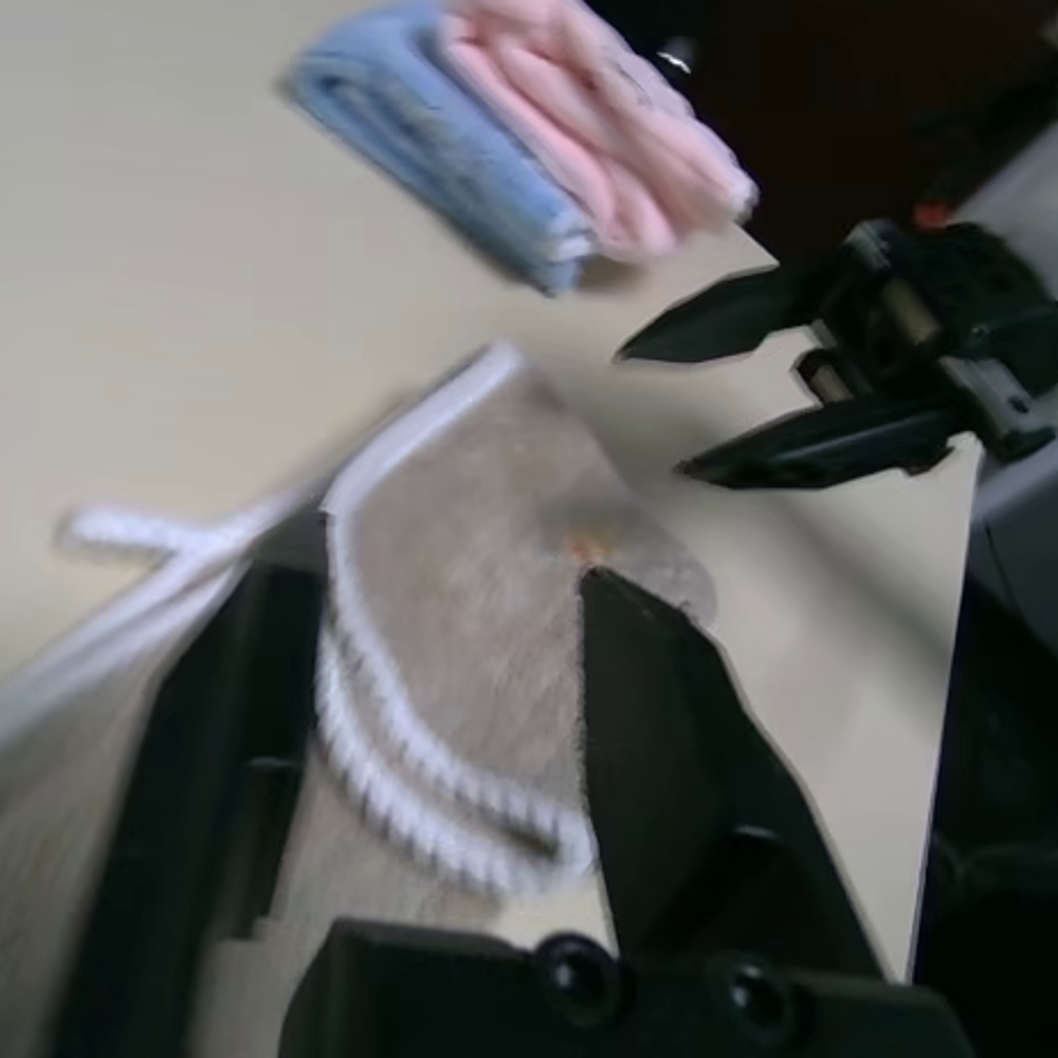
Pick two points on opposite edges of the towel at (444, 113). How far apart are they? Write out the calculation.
Physical size ≈ 14.3 cm
Edge pixels: (335, 28), (589, 226)
Apparent size = √((589 − 335)² + (226 − 28)²) = 322 px
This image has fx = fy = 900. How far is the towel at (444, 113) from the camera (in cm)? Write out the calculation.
Depth = focal length × physical size / apparent size = 900 × 14.3 / 322 = 40.0 cm
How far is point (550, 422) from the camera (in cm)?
35.0
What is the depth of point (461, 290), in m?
0.394
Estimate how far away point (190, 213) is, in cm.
33.9
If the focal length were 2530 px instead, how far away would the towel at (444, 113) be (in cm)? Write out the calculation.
Depth = focal length × physical size / apparent size = 2530 × 14.3 / 322 = 112.4 cm
